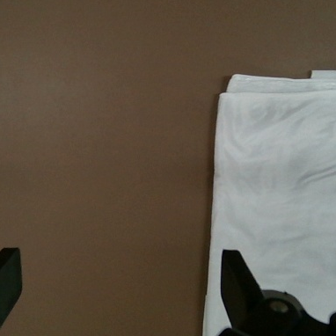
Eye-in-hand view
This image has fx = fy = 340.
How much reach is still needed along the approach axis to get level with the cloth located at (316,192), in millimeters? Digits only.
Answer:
325
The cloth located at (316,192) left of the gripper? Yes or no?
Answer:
No.
